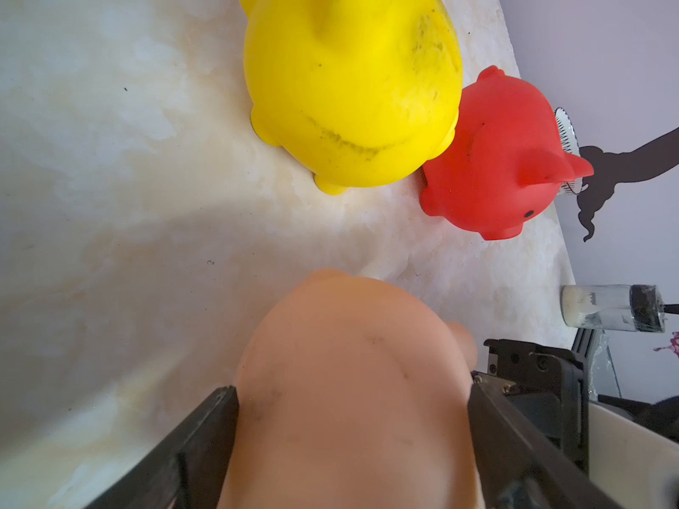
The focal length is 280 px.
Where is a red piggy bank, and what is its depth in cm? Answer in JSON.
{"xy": [497, 177], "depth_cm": 20.3}
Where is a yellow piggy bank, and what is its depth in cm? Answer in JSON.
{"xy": [353, 68], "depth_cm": 10.9}
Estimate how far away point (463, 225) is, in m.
0.243
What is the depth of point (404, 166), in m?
0.146
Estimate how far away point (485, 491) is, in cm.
8.5
